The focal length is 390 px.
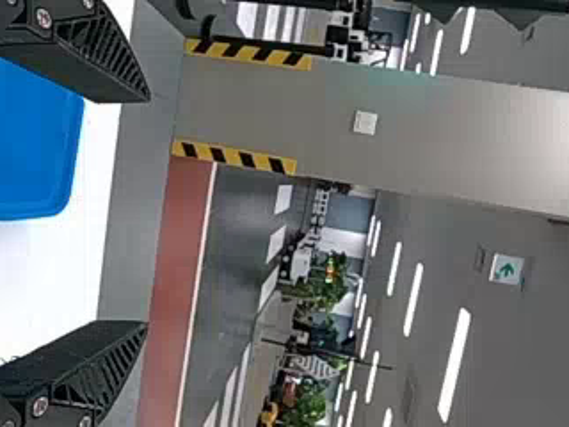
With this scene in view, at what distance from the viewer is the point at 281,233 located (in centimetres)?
645.7

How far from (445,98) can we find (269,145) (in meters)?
1.014

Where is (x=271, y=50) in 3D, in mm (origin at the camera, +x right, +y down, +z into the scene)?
(-76, -945, 2224)

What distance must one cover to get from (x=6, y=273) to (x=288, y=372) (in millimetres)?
8250

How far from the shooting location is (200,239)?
308.9 centimetres

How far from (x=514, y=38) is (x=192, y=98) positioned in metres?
3.573

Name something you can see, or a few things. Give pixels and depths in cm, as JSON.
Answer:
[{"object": "green-and-white sign", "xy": [505, 269], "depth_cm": 302.5}]

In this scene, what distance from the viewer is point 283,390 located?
801.7cm

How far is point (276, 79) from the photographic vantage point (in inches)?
87.18

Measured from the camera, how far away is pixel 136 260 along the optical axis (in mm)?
2132

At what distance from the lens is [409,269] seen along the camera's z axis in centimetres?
606.2

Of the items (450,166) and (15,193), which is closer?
(15,193)

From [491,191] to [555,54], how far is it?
6.173 ft

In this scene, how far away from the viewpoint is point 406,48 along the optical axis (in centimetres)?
726.4

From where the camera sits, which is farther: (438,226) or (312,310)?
(312,310)

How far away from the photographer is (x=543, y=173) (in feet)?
6.762

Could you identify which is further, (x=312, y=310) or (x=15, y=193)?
(x=312, y=310)

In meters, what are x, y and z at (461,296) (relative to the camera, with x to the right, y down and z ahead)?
(1.953, 0.914, 4.202)
